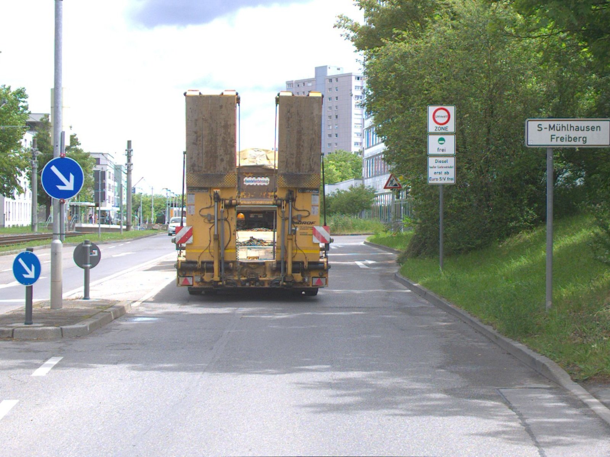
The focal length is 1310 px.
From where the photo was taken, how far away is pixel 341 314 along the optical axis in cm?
1900

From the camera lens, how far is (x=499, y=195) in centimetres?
3357

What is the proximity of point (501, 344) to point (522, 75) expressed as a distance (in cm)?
1685

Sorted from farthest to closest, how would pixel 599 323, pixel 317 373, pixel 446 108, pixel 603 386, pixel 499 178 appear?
pixel 499 178 → pixel 446 108 → pixel 599 323 → pixel 317 373 → pixel 603 386

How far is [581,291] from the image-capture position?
17.9 metres

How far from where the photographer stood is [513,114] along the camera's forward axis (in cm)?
3184

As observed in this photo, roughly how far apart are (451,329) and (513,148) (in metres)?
15.1

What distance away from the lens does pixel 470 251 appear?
1293 inches

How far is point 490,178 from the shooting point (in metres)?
31.6

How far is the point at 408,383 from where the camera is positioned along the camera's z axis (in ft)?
38.4

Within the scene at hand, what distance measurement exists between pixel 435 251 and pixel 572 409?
24741mm

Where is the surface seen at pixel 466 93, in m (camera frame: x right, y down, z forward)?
(3.93, -3.28, 31.83)

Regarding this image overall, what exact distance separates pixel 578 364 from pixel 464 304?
792 centimetres

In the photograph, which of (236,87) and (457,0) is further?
(457,0)

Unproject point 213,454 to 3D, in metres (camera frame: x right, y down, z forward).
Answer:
(-0.56, 1.39, 8.07)

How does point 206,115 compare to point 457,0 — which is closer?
point 206,115

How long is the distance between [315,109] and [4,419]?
1233cm

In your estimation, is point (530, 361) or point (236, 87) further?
point (236, 87)

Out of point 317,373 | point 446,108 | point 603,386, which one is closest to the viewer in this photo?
point 603,386

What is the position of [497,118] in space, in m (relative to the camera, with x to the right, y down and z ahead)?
(4.57, -2.59, 30.99)

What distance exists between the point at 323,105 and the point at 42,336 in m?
7.53

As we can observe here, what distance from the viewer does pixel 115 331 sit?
53.4 feet

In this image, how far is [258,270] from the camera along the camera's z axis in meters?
21.4
